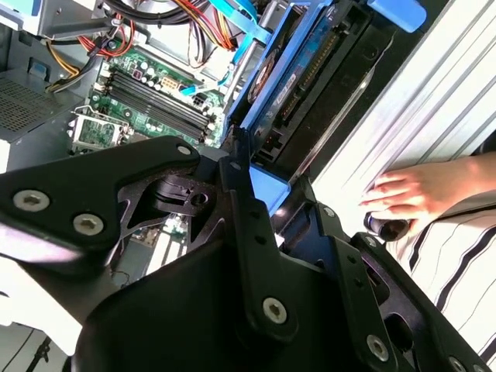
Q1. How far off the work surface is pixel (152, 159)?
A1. 32.9cm

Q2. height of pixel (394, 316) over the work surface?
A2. 35.2cm

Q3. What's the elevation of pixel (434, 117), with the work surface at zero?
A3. 0.0cm

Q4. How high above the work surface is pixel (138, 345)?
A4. 38.4cm

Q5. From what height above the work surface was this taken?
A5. 41.6cm

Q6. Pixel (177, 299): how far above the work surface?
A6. 37.3cm

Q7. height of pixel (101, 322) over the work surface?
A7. 38.2cm

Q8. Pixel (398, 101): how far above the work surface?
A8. 0.0cm

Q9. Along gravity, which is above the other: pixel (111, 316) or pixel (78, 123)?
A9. Pixel (111, 316)

